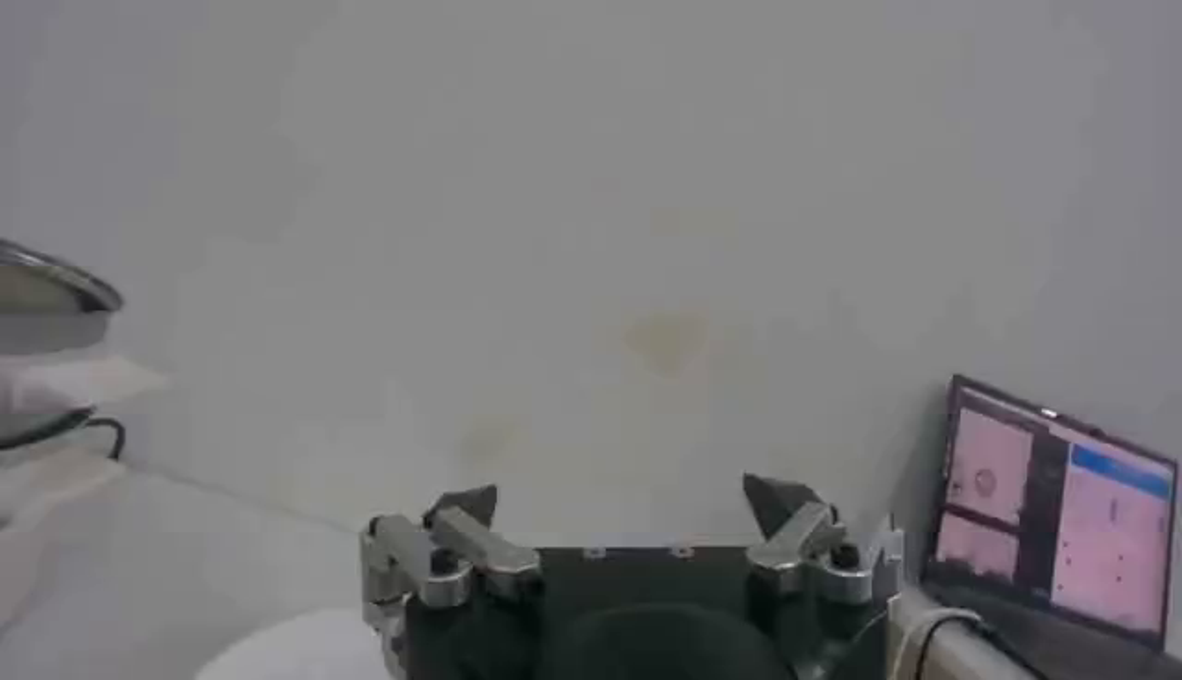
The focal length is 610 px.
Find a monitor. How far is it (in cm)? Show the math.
Pixel: (1053, 529)
Edges: (1030, 606), (1083, 423)
Size in pixels = √((1083 - 1030)² + (606 - 423)²) = 191 px
Physical size ≈ 23.8 cm
Depth = focal length × physical size / size in pixels = 610 × 23.8 / 191 = 76.0 cm
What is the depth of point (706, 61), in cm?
66.1
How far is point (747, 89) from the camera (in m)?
0.670
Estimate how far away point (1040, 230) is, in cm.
73.5
